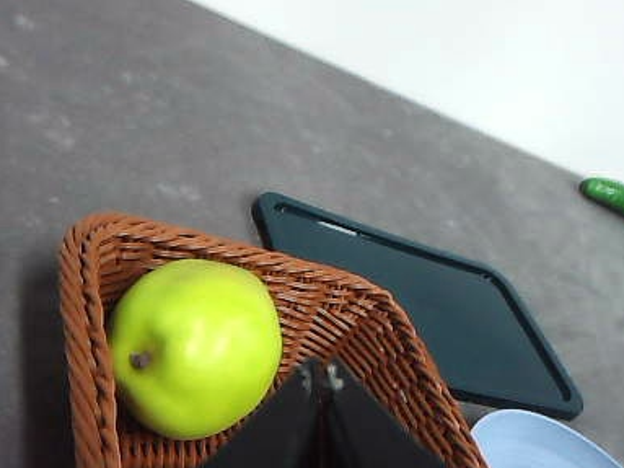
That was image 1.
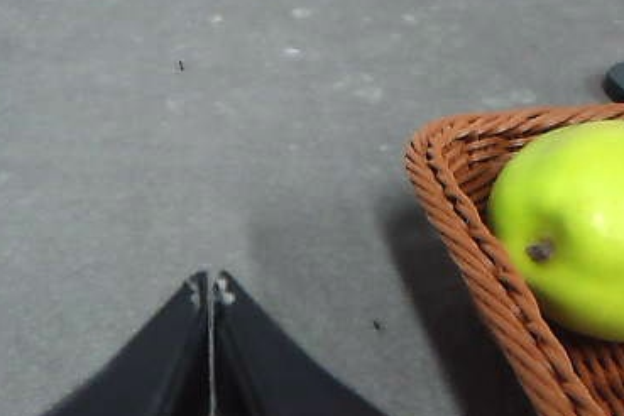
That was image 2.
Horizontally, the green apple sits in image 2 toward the right.
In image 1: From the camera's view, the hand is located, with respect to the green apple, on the right.
